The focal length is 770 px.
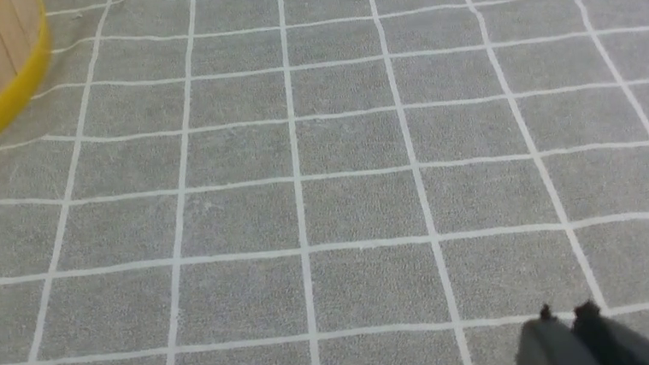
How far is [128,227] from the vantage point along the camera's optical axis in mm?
307

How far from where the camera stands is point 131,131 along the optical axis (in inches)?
13.82

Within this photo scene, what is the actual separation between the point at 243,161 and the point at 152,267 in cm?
6.6

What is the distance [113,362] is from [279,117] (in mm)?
140

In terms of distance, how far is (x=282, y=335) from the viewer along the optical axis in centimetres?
26.6

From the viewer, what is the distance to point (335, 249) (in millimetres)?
293

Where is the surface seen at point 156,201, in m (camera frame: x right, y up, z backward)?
(-0.070, -0.008, -0.317)

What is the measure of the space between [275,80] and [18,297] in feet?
0.519

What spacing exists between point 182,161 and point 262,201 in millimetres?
45

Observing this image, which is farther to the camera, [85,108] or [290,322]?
[85,108]

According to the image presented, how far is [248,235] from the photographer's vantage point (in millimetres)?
301

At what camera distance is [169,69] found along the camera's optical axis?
0.385 meters

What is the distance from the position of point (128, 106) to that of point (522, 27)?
197 millimetres

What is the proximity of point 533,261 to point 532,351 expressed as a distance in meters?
0.189

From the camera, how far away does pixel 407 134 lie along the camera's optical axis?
0.340 m

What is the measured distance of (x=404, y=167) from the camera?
1.064 feet

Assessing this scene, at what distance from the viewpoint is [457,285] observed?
11.00 inches

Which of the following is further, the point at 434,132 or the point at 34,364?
the point at 434,132

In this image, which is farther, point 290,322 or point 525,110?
point 525,110

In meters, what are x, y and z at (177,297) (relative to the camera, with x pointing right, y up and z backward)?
(-0.054, -0.042, -0.280)

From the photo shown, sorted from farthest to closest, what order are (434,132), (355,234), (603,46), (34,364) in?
(603,46)
(434,132)
(355,234)
(34,364)

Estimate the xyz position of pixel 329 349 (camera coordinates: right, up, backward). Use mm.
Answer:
(2, -56, -262)

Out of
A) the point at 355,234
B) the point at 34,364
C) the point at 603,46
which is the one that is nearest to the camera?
the point at 34,364
